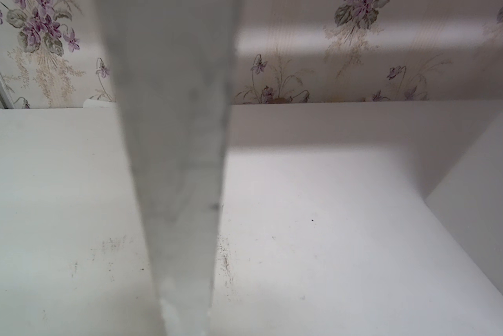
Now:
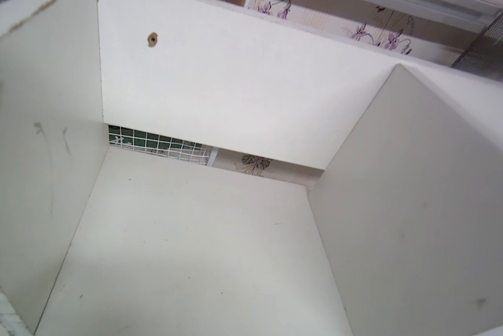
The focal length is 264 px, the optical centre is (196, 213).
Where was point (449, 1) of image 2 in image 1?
out of view
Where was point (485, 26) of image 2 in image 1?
out of view
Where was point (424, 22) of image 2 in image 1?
out of view
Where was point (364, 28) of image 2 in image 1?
out of view
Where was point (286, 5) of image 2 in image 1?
out of view
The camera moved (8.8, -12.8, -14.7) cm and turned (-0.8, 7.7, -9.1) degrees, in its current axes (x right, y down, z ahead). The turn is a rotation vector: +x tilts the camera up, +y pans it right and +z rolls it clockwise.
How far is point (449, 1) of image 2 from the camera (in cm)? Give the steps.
Same point in image 1: out of view, so can't triangulate
Depth by eye ~ 33.0 cm
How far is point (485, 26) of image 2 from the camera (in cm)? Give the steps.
Same point in image 1: out of view, so can't triangulate
Depth by eye ~ 34.3 cm
